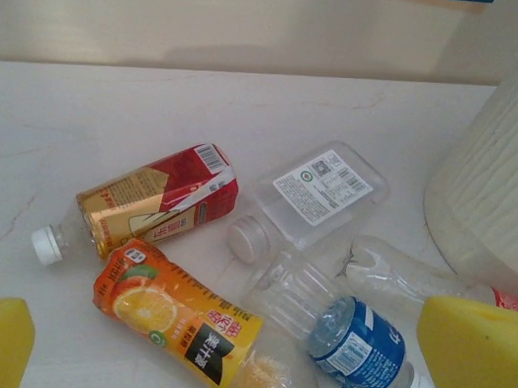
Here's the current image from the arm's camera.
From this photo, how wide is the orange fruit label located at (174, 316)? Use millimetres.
53mm
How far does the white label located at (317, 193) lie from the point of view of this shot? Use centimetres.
37.3cm
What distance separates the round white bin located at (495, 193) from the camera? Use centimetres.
33.5cm
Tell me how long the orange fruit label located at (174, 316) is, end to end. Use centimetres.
11.9cm
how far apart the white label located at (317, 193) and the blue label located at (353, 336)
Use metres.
0.137m
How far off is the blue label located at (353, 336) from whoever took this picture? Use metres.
0.276m
